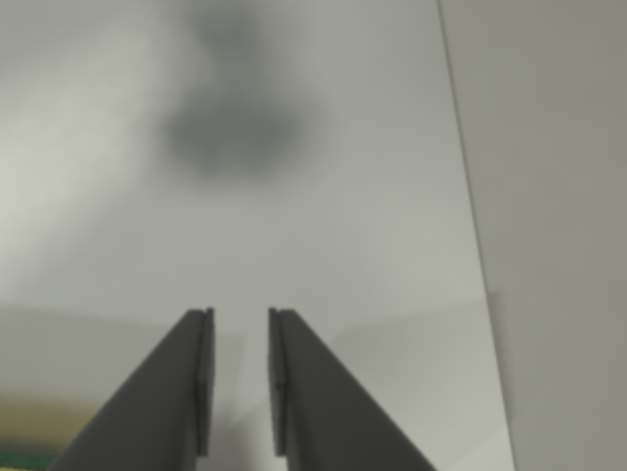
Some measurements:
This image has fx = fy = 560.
[request] Distance from the spot at (241, 444) to the spot at (67, 193)?
(A) 11.0 centimetres (B) 22.2 centimetres
[reply] A
[request] Distance from the spot at (5, 459) to the spot at (559, 401)?
(A) 20.1 centimetres (B) 42.4 centimetres
[reply] A
[request] Distance from the spot at (450, 117) to the spot at (217, 441)?
(A) 21.3 centimetres (B) 32.6 centimetres (C) 49.7 centimetres (D) 14.0 centimetres
[reply] D
[request] What distance is the spot at (241, 444) from the camera at?
(A) 21.0 centimetres (B) 10.4 centimetres
[reply] A
[request] Camera-to-spot at (217, 441) range?
(A) 20.9 centimetres (B) 40.5 centimetres
[reply] A
[request] Which object lies further away from the lens, the spot at (5, 459) or the spot at (559, 401)?
(A) the spot at (5, 459) (B) the spot at (559, 401)
[reply] B
[request] how about the spot at (450, 117), is it farther than 30 centimetres from the camera
(A) Yes (B) No
[reply] B
